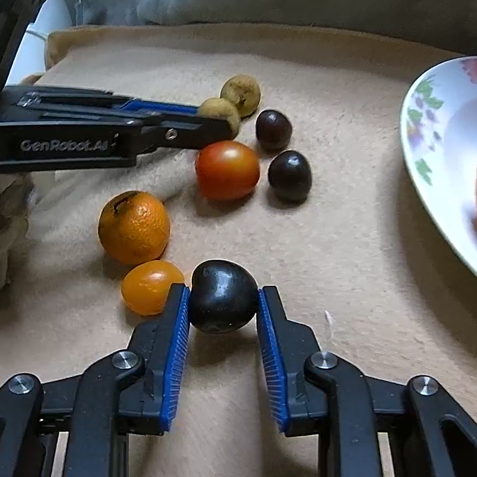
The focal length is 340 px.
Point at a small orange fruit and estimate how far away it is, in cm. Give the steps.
Location: (135, 223)
Opposite edges: (99, 239), (168, 216)
Span in the image = √((168 - 99)² + (239 - 216)²) = 73 px
Physical span ≈ 3.6 cm
Distance from the camera = focal length × physical span / span in the image = 340 × 3.6 / 73 = 16.8 cm
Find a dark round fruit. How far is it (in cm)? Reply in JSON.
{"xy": [224, 295], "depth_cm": 11.6}
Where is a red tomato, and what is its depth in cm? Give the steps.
Location: (227, 168)
Opposite edges: (197, 175), (258, 165)
Span in the image = √((258 - 197)² + (175 - 165)²) = 62 px
Physical span ≈ 3.1 cm
Distance from the camera = focal length × physical span / span in the image = 340 × 3.1 / 62 = 17.0 cm
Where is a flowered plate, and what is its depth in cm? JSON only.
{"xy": [454, 108], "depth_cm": 15.2}
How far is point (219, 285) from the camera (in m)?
0.12
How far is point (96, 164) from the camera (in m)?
0.12
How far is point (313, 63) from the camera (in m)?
0.23
